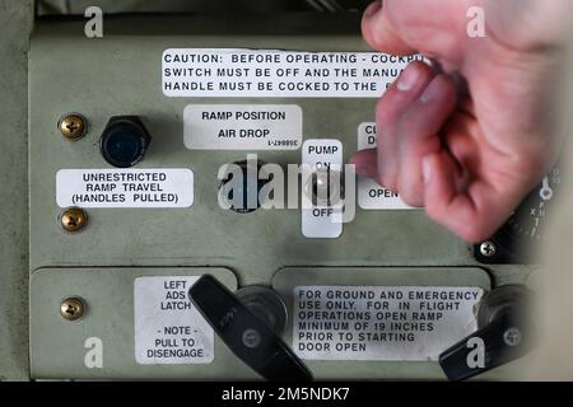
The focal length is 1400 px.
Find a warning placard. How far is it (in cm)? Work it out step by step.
Location: (279, 74)
Opposite edges: (162, 71), (419, 59)
Span in the image = √((419 - 162)² + (71 - 59)²) = 257 px
Physical span ≈ 11.8 cm
Distance from the camera = focal length × physical span / span in the image = 1400 × 11.8 / 257 = 64.3 cm
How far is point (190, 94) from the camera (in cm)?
64.3
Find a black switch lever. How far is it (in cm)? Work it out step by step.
Location: (246, 333)
Opposite edges: (195, 284), (307, 380)
Span in the image = √((307 - 195)² + (380 - 284)²) = 148 px
Physical span ≈ 6.4 cm
Distance from the camera = focal length × physical span / span in the image = 1400 × 6.4 / 148 = 60.5 cm
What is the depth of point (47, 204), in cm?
64.9
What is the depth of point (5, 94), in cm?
67.0
